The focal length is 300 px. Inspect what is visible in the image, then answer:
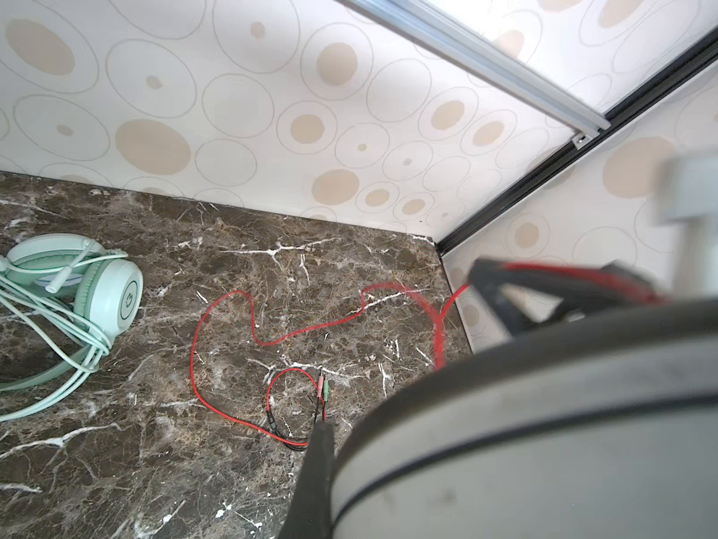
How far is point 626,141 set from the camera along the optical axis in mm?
617

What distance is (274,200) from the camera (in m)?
0.635

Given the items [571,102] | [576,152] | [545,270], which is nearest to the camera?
[545,270]

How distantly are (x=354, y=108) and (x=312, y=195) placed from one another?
0.210 metres

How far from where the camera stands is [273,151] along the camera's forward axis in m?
0.532

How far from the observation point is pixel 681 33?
507 mm

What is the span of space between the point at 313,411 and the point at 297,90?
0.485 metres

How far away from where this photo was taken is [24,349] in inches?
14.16

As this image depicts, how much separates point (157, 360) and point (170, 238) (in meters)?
0.201

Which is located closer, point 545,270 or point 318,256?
point 545,270

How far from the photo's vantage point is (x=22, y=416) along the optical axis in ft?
1.099

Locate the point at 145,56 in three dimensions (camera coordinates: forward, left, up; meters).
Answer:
(0.360, 0.268, 0.248)

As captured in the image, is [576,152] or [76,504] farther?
[576,152]

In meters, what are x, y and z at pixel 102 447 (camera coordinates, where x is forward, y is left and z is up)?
(0.361, 0.326, -0.211)

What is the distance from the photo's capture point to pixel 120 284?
1.199 feet

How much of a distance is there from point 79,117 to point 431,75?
514mm

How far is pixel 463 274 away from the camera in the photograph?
0.913 metres

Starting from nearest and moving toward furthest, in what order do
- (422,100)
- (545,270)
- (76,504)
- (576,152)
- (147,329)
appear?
(545,270) → (76,504) → (147,329) → (422,100) → (576,152)

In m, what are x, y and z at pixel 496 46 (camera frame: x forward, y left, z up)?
(0.432, -0.189, 0.289)

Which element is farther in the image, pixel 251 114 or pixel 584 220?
pixel 584 220

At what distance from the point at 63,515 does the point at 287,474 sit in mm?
267

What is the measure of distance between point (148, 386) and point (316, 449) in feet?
1.480

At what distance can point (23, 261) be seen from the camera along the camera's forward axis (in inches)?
12.85
